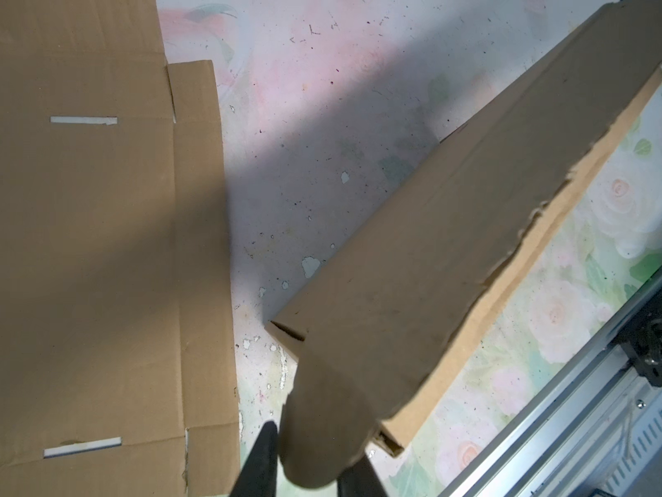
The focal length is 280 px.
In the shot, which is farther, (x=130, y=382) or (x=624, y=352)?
(x=624, y=352)

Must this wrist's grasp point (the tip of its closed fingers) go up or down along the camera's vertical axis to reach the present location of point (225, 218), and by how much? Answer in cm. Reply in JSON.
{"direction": "up", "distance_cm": 8.4}

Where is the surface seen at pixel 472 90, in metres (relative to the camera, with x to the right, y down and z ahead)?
(0.175, -0.183, 0.388)

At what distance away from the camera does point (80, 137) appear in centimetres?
24.8

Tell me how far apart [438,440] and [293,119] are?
351mm

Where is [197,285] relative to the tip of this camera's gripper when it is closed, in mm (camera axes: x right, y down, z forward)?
(-116, -26, 159)

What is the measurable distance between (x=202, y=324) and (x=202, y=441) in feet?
0.31

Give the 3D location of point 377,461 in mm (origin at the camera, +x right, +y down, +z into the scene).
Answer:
(44, 193, 261)

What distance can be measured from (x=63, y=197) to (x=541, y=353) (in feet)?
1.71

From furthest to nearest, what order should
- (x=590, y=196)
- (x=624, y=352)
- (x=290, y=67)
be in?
(x=590, y=196)
(x=624, y=352)
(x=290, y=67)

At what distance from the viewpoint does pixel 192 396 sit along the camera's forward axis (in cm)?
22.7

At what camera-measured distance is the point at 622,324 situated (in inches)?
14.88

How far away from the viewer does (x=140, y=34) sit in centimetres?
26.3

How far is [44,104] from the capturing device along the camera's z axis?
24.4 cm

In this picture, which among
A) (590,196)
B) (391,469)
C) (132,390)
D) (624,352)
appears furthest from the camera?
(590,196)

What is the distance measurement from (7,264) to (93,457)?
0.17m

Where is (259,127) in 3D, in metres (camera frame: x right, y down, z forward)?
(-0.079, -0.119, 0.300)

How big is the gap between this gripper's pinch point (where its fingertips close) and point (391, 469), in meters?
0.23

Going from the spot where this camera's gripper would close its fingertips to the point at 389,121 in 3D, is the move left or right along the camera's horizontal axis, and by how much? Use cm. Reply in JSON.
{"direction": "right", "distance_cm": 7.6}

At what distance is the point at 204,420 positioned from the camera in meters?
0.23

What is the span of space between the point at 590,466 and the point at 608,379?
0.10 m

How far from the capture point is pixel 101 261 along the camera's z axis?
9.09 inches

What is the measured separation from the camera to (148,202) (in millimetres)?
252

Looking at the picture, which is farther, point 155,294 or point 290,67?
point 290,67

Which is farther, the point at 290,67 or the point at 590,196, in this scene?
the point at 590,196

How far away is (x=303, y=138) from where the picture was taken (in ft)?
1.02

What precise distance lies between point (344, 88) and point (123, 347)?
13.38 inches
